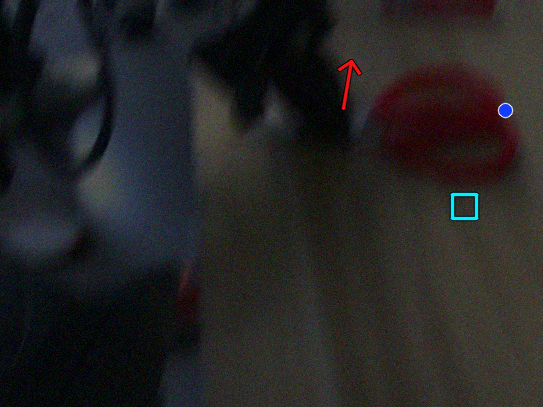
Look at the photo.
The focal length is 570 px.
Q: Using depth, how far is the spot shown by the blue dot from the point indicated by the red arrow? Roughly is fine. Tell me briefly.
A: 110 mm
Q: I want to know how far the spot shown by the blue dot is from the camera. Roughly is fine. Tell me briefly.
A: Somewhere near 358 mm.
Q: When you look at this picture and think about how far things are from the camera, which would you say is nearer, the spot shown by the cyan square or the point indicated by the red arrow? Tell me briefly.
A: Going with the spot shown by the cyan square.
